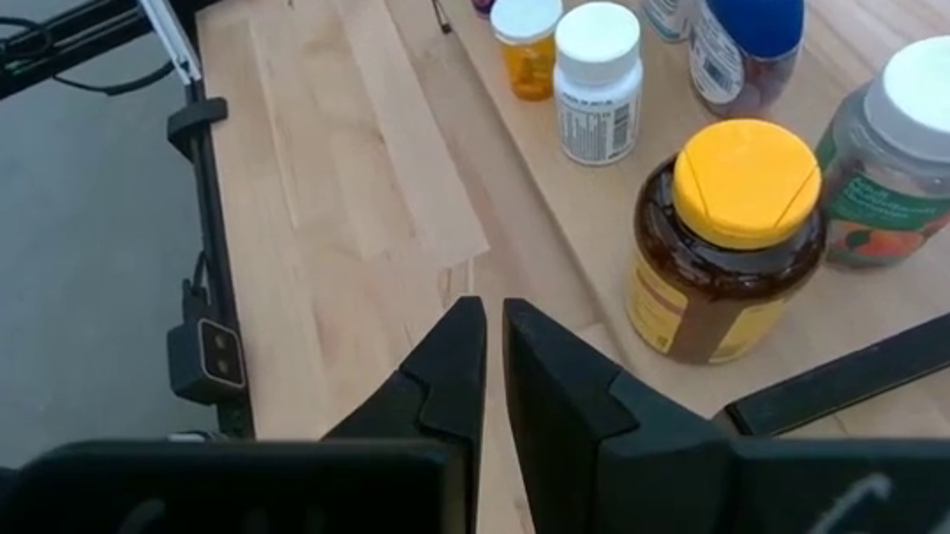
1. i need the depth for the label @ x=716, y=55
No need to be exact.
approximately 33 centimetres
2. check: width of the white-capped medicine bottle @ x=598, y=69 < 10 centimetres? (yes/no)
yes
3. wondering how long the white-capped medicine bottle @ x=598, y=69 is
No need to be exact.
approximately 10 centimetres
